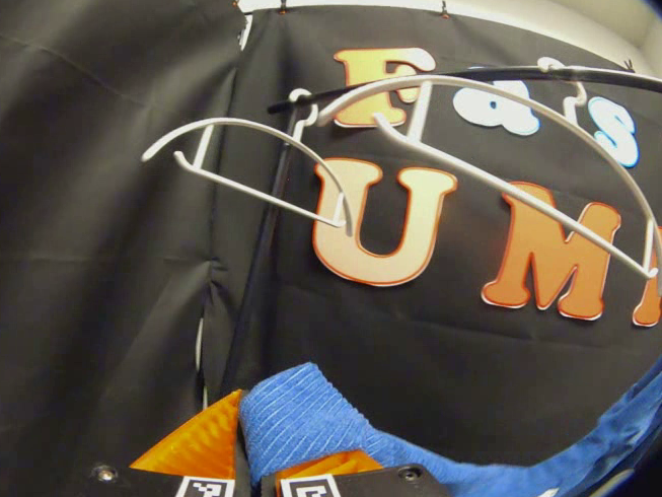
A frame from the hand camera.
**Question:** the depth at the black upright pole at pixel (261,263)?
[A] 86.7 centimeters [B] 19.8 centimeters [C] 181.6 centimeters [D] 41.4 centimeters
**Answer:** D

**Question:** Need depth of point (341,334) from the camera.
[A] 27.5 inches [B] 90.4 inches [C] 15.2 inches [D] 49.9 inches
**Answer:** A

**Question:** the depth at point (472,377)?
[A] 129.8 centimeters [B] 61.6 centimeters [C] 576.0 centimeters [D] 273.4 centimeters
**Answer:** B

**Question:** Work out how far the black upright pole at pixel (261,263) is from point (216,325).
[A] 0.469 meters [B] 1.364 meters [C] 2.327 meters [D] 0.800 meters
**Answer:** A

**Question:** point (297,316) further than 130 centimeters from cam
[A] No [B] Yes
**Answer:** A

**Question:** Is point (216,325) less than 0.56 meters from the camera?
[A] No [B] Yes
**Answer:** A

